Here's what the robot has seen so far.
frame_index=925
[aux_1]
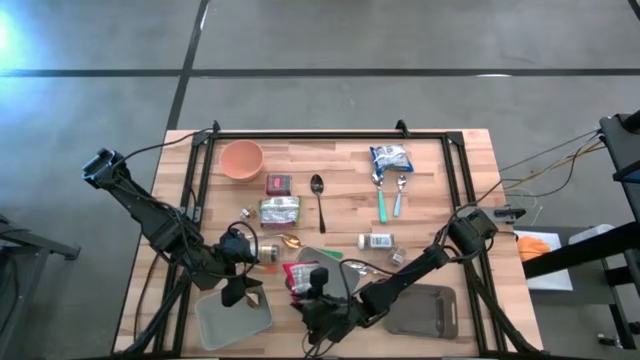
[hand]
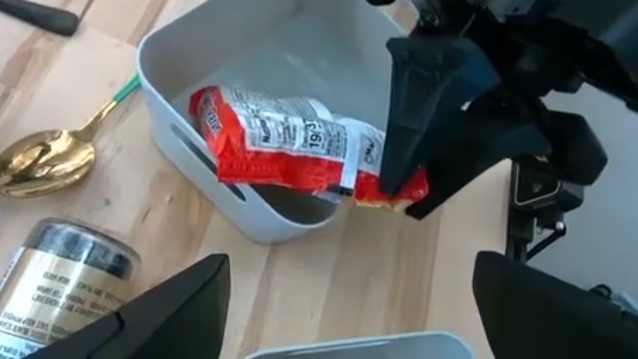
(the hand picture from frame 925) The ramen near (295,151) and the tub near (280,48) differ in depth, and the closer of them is the ramen.
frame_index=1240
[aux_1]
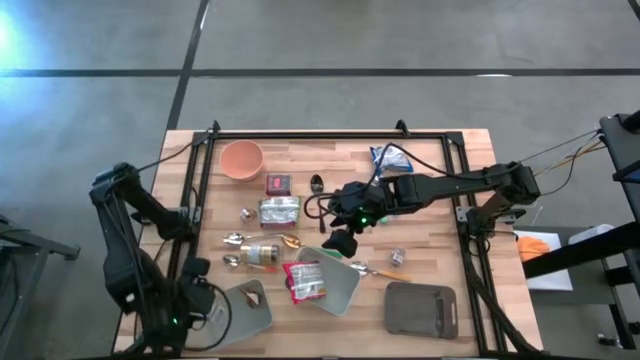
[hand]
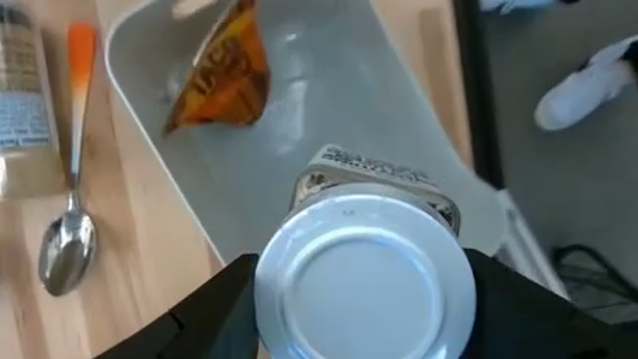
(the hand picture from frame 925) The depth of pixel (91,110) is 29.5 centimeters.
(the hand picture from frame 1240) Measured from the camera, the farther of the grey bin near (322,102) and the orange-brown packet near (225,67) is the grey bin.
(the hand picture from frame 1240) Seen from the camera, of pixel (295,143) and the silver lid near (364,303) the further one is pixel (295,143).
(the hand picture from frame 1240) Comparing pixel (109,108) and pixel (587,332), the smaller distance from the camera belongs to pixel (587,332).
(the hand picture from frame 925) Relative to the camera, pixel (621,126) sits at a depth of 180.6 centimeters.
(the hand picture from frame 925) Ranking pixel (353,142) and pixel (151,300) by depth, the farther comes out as pixel (353,142).
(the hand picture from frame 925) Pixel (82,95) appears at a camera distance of 29.7 centimeters.
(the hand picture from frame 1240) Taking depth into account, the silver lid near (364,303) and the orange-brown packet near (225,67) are 15.8 centimeters apart.
